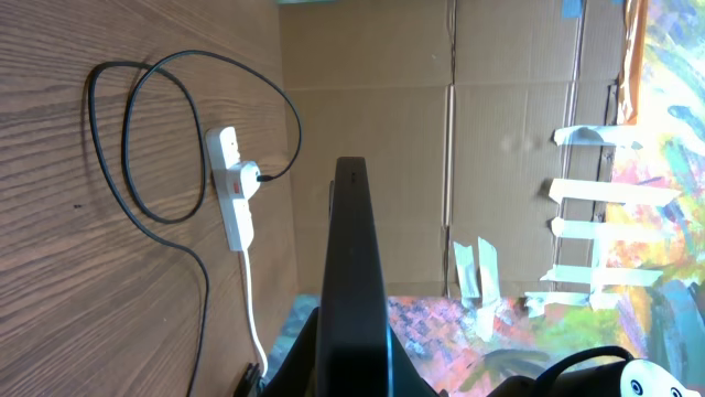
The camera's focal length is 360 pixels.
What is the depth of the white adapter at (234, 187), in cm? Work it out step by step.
True span ≈ 6.5 cm
Opposite edges: (217, 192), (259, 182)
Apparent span = sqrt((259 - 217)^2 + (192 - 182)^2) = 43 px
Depth = focal length * true span / apparent span = 360 * 6.5 / 43 = 54.4 cm
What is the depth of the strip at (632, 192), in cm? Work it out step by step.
True span ≈ 33.3 cm
Opposite edges: (550, 190), (679, 194)
Apparent span = sqrt((679 - 550)^2 + (194 - 190)^2) = 129 px
Depth = focal length * true span / apparent span = 360 * 33.3 / 129 = 92.9 cm
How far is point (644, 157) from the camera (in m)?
0.920
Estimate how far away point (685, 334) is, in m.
1.044
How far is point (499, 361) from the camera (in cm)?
112.8
